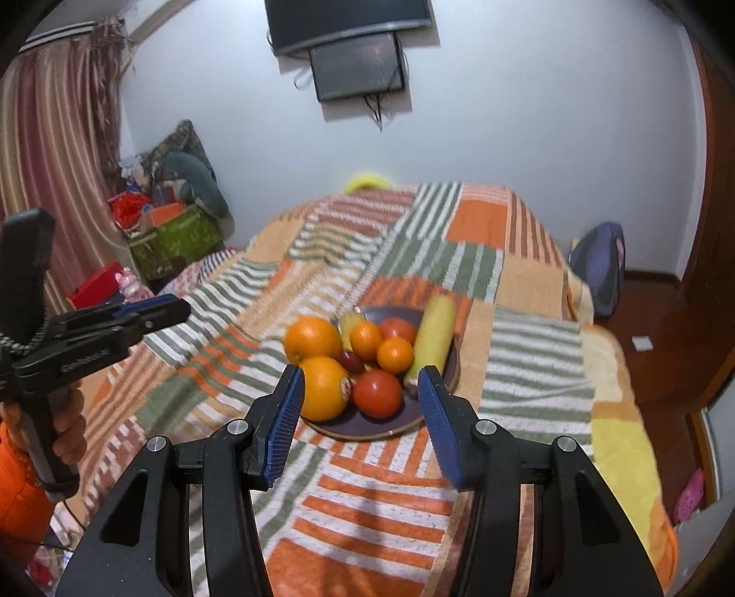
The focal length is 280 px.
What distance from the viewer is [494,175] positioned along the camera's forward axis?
1.114 metres

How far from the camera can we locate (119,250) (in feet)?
4.025

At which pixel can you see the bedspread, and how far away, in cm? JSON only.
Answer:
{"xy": [528, 349], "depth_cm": 28.9}

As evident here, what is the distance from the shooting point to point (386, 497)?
0.186 m

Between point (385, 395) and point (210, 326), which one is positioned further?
point (210, 326)

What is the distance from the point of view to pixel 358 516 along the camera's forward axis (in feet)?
0.578

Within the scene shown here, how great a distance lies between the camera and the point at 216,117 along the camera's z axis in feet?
3.883

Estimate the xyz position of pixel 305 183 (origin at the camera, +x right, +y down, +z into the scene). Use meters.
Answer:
(-0.278, -0.627, 1.366)

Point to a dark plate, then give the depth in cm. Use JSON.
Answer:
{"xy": [409, 414], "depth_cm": 25.1}

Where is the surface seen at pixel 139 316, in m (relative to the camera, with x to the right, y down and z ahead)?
(-0.148, 0.008, 0.149)

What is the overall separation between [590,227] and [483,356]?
1.417m

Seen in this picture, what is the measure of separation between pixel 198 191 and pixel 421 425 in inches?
65.26

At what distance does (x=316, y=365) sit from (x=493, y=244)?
0.385 m

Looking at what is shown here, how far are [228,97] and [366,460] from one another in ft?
5.533

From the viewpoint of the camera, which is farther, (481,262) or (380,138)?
(380,138)

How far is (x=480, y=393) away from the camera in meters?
0.257

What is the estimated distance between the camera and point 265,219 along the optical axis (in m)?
1.546

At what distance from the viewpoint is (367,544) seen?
0.158 metres

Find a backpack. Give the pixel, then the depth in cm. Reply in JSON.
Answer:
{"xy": [597, 257], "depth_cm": 93.8}

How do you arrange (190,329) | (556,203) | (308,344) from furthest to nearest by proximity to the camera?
(556,203) → (190,329) → (308,344)
